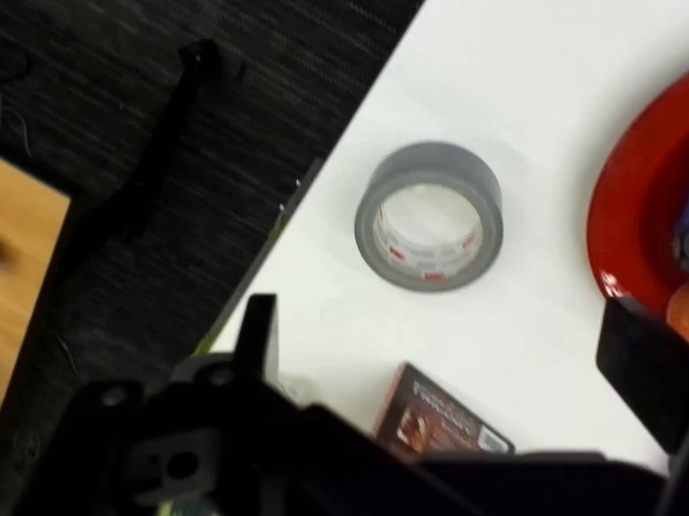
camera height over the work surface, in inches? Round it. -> The camera is 16in above the work surface.
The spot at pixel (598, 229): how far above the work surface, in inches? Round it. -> Measured up from the work surface, the spot at pixel (598, 229) is at 1in.
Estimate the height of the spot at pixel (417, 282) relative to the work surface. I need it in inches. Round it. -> Relative to the work surface, the height of the spot at pixel (417, 282) is 2in.
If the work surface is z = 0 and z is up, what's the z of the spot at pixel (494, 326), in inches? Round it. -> The spot at pixel (494, 326) is 0in above the work surface.
